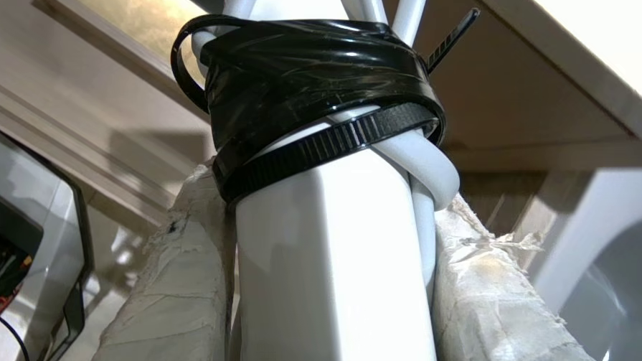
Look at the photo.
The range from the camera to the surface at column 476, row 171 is thirty-three inches.
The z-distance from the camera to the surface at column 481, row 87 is twenty-three inches.
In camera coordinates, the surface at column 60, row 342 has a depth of thirty-four inches.
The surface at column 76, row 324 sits thirty-four inches from the camera.
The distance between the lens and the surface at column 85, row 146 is thirty-one inches.
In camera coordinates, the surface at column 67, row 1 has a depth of twenty-nine inches.
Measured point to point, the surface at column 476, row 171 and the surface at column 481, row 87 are eleven inches apart.
